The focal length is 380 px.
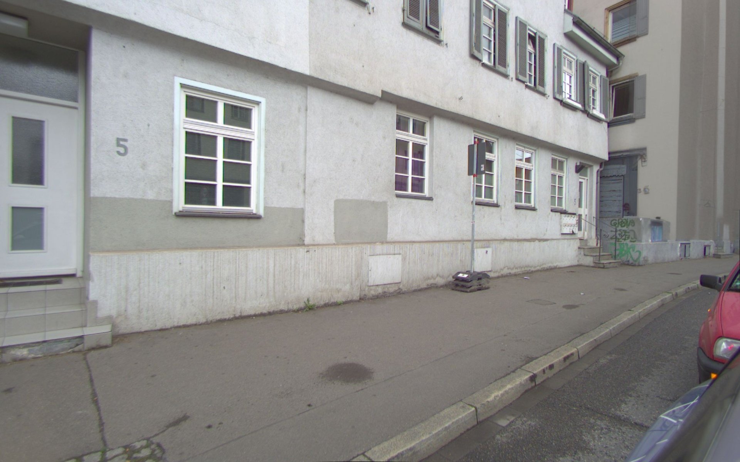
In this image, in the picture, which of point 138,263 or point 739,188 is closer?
point 138,263

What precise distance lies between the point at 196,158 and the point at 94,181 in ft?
3.90

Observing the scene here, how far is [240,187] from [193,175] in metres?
0.64

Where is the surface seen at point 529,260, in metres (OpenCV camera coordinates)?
(4.51, 0.90, 10.48)

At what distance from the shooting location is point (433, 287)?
25.6 feet

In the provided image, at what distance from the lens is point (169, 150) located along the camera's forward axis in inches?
190

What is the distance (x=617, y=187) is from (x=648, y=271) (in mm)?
4194

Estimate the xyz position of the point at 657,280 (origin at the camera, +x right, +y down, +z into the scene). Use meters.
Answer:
(7.25, 1.28, 9.49)

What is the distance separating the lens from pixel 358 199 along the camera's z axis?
6673 mm

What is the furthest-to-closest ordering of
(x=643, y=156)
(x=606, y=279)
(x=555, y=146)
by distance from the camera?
(x=643, y=156)
(x=555, y=146)
(x=606, y=279)

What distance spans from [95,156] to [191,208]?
1175mm

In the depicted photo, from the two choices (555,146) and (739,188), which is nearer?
(555,146)

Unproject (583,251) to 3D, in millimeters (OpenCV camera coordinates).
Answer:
(7171, 793, 12554)

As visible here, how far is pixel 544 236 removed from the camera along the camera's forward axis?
11138mm

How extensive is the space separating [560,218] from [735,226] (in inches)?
440

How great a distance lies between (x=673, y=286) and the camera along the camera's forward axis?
342 inches

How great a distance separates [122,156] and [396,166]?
4.82m

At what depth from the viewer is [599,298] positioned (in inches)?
281

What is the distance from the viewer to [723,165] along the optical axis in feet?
53.2

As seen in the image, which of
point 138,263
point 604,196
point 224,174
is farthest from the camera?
point 604,196

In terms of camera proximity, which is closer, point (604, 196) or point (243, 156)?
point (243, 156)

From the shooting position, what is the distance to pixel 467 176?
8.76 m

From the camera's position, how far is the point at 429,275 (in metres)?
7.78
